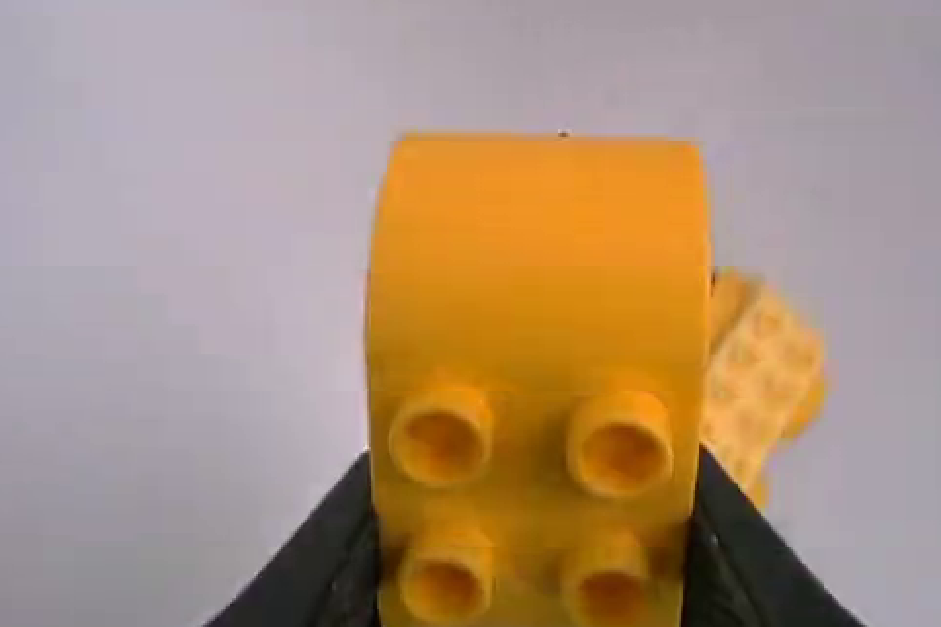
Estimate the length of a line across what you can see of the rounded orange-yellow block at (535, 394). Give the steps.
Actual size ≈ 3.3 cm
Edge pixels: (368, 388), (705, 401)
Size in the image = √((705 − 368)² + (401 − 388)²) = 337 px
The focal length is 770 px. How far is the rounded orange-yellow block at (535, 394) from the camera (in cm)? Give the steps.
Distance from the camera = focal length × actual size / size in the image = 770 × 3.3 / 337 = 7.5 cm
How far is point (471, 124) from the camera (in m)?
0.286
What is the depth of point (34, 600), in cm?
19.0
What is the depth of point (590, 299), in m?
0.074
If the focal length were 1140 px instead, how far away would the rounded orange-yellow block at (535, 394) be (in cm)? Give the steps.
Distance from the camera = focal length × actual size / size in the image = 1140 × 3.3 / 337 = 11.2 cm
